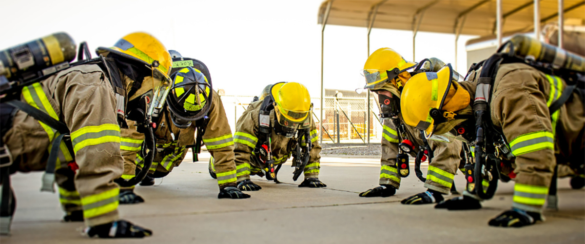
> Which lies at the greater depth: the yellow helmet at [150, 61] or the black helmet at [189, 96]?
The black helmet
> Compute the depth of the spot at pixel [525, 101] in camera coordinates. No need to be exact.
1.5 m
> how far apart the yellow helmet at [150, 61] and the black glove at [118, 231]
No need to be exact.
0.6 m
> the helmet face shield at [159, 91] or the black glove at [118, 231] nearer to camera
The black glove
> Distance from camera: which is greater, the spot at pixel [84, 180] or the spot at pixel [570, 89]?
The spot at pixel [84, 180]
> Is the spot at pixel [150, 76] less than 3 m away from where the picture was taken?
Yes
